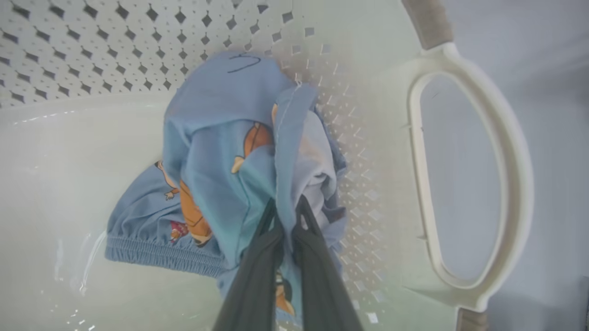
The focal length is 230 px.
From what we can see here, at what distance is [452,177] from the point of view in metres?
0.31

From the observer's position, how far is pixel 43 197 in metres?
0.15

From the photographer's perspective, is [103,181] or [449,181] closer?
[103,181]

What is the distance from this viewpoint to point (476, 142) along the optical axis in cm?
34.7

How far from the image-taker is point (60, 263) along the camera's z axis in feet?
0.49

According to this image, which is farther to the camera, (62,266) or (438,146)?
(438,146)

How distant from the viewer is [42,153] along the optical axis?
0.14 meters

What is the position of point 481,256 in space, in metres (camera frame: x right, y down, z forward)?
(0.286, 0.149, 0.333)

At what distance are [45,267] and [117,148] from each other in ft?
0.30

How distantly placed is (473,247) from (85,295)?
17.83 inches

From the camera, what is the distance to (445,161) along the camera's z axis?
0.31m

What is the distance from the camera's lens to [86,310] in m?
0.15

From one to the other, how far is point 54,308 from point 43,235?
0.168ft

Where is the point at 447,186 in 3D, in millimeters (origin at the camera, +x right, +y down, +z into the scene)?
(212, 38, 308)

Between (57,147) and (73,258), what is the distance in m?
0.08

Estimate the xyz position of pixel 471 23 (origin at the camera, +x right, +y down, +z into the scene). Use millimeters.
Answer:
(308, -236, 375)

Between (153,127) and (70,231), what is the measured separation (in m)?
0.09

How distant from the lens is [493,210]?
35.2 cm

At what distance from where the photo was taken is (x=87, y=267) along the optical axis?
15.6cm

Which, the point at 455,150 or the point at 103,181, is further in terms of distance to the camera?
the point at 455,150

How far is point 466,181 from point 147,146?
40.3 cm
